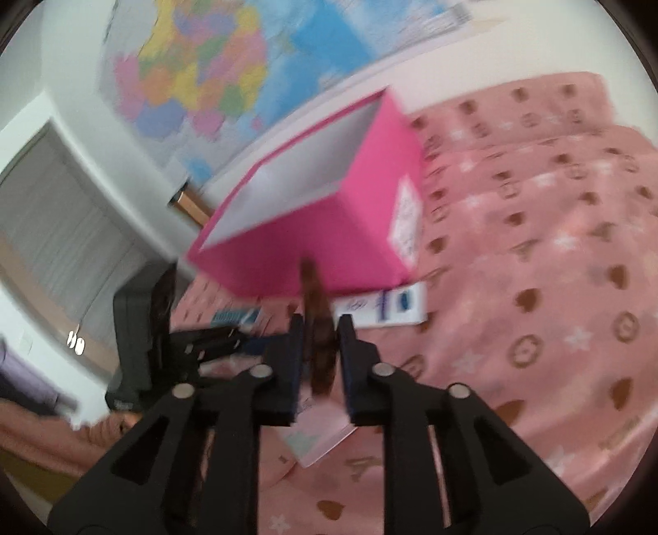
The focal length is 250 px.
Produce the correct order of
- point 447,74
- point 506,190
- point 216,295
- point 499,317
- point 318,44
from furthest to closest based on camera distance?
point 216,295 > point 318,44 > point 447,74 > point 506,190 > point 499,317

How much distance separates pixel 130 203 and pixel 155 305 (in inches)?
58.06

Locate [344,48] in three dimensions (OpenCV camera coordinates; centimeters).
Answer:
(3.6, -29.9, 26.9)

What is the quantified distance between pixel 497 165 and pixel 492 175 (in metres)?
0.021

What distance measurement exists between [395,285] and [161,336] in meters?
0.183

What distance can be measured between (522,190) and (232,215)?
0.406m

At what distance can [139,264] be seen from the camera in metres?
1.236

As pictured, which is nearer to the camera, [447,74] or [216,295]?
[447,74]

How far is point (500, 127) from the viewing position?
0.232 m

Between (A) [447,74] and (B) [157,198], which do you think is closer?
(A) [447,74]

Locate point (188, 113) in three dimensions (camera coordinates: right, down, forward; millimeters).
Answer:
(-314, -349, 478)

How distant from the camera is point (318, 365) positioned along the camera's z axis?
0.341ft

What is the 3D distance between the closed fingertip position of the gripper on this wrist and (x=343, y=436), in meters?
0.081

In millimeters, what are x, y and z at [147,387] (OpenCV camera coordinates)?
(-115, 87, 124)

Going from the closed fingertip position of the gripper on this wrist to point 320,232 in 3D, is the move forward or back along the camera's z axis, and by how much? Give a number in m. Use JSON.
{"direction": "forward", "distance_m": 0.049}

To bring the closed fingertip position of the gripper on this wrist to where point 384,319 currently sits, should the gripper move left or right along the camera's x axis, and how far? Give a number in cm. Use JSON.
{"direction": "right", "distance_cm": 4.8}

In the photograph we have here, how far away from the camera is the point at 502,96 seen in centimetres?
20.5

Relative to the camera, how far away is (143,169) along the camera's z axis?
0.786 meters

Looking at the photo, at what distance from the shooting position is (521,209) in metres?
0.162

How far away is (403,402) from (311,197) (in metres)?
0.415

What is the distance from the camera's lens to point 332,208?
0.507 feet

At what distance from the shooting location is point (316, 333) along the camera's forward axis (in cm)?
10.9

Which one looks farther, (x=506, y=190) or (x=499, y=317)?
(x=506, y=190)

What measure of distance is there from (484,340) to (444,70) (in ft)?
1.078

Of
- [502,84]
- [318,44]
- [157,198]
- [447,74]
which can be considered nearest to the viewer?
[502,84]

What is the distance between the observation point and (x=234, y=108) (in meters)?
0.429

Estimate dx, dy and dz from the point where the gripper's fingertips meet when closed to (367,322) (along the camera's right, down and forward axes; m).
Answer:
(0.037, 0.013, 0.062)
